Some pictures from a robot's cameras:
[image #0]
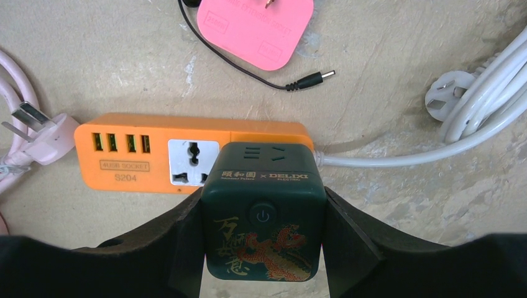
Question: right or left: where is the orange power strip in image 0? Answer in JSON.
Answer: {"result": "left"}

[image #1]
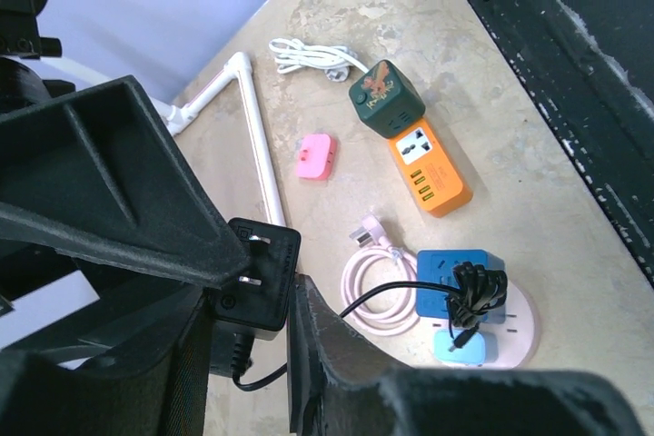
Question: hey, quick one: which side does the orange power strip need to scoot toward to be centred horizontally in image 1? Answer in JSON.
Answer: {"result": "left"}

